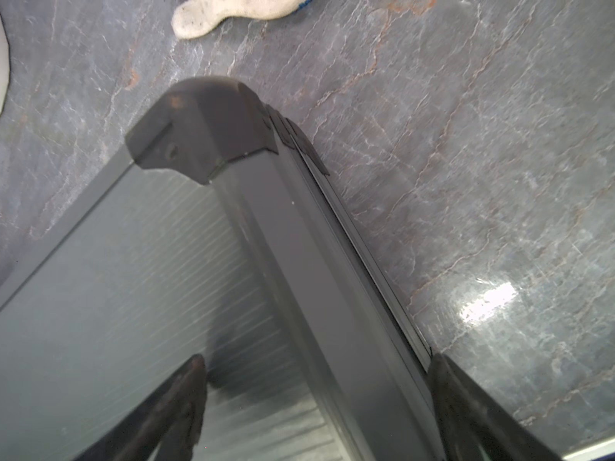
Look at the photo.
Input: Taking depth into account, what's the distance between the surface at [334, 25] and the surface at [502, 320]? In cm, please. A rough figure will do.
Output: Approximately 21 centimetres
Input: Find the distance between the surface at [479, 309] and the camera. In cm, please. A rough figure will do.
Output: Approximately 16 centimetres
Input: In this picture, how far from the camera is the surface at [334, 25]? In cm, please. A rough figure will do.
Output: Approximately 18 centimetres
